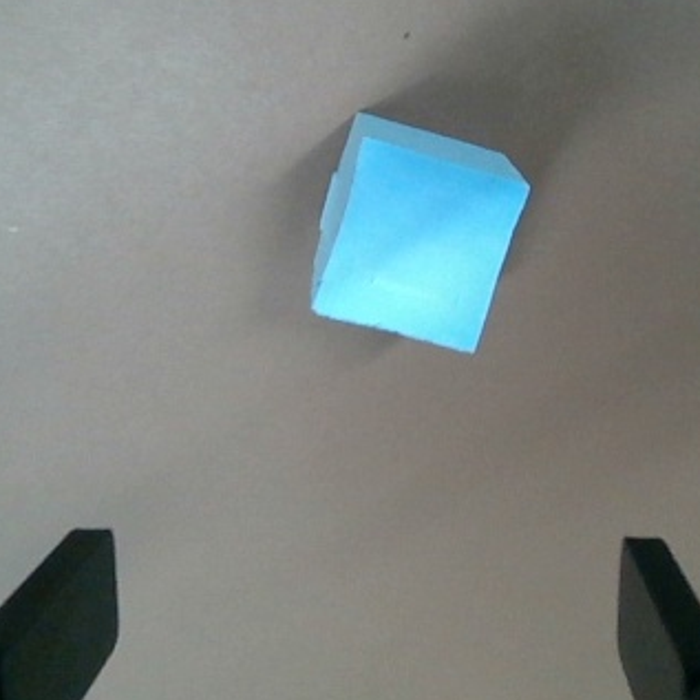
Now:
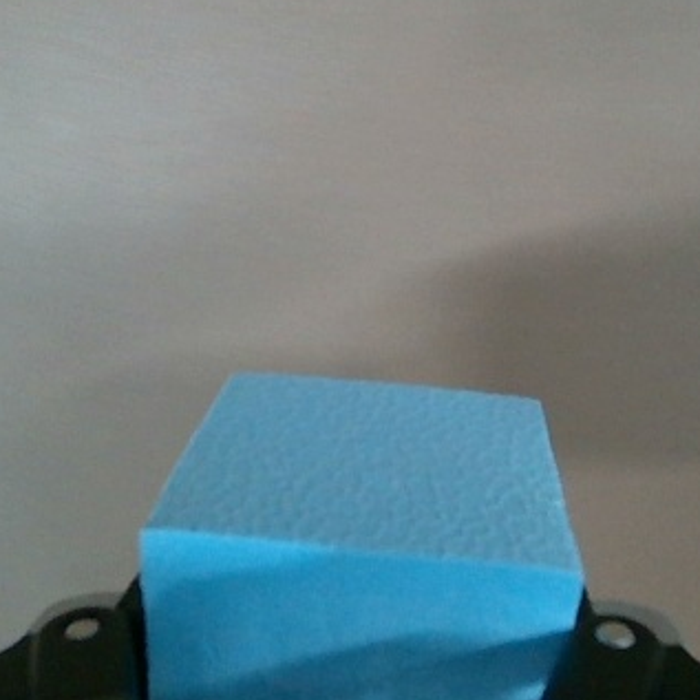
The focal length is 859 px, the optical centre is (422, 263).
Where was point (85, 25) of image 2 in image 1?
out of view
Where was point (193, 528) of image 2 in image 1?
moved
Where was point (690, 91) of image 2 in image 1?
out of view
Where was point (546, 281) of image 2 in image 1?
out of view
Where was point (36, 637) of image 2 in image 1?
on the gripper
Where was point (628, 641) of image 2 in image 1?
on the gripper
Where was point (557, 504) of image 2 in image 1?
moved
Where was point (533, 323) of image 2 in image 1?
out of view
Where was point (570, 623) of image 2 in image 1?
on the gripper
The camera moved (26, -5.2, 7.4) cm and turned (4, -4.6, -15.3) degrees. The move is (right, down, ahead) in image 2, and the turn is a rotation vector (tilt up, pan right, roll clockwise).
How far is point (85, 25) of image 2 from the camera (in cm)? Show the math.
Match in image 1: out of view, so can't triangulate
Depth ≈ 22.2 cm
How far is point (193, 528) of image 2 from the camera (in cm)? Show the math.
Match in image 1: it moved, so can't triangulate
Depth ≈ 11.1 cm
